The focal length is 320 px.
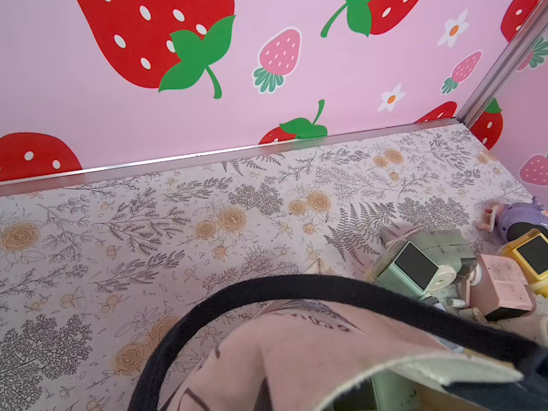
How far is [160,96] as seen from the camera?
428mm

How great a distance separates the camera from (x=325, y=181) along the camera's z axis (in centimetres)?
53.0

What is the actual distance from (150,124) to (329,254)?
0.306 m

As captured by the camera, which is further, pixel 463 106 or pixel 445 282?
pixel 463 106

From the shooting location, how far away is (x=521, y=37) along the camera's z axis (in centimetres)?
61.0

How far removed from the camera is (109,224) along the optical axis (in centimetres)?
42.1

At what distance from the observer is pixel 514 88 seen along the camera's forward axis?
662 millimetres

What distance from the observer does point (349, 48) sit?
0.487 meters

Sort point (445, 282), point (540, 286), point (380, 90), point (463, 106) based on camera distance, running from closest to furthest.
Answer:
point (445, 282), point (540, 286), point (380, 90), point (463, 106)

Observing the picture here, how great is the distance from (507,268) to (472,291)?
0.053 m

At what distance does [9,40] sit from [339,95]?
1.437 ft

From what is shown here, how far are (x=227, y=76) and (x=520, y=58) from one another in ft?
2.017

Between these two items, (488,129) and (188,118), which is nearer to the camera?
(188,118)

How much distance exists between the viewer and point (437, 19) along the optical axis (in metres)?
0.508

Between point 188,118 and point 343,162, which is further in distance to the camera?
point 343,162

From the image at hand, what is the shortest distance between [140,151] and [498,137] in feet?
2.512

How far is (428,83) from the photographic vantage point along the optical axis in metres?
0.611

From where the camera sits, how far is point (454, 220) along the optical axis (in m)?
0.527

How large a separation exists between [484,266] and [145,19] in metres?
0.509

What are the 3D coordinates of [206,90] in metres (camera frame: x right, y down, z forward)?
(-0.094, -0.150, 0.446)

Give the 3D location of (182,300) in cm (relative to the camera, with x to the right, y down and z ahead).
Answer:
(-10.8, 10.6, 37.8)

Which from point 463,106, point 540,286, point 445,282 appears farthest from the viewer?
point 463,106

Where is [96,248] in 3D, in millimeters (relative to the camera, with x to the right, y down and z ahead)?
(-218, 50, 398)
